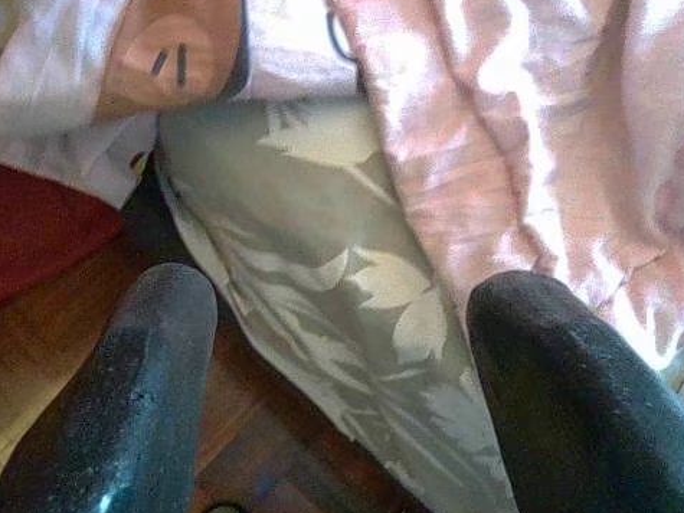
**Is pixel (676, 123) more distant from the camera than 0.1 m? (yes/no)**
Yes.

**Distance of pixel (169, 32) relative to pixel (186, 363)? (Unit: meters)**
0.234 m.

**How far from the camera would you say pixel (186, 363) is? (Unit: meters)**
0.075 m.

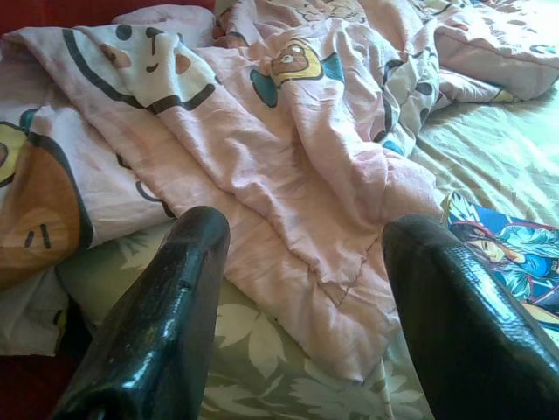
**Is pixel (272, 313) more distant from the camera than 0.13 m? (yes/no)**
Yes.

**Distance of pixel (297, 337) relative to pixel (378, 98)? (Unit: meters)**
0.289 m.

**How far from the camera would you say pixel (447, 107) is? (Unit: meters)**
0.525 m.

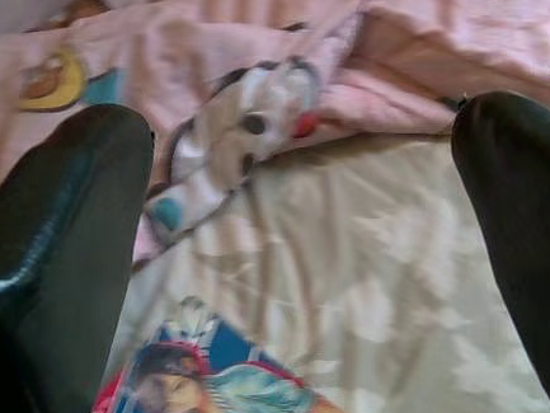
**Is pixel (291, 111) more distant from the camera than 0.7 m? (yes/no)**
No.

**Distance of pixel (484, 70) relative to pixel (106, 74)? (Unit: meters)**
0.346 m.

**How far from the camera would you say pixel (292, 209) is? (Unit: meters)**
0.450 m.

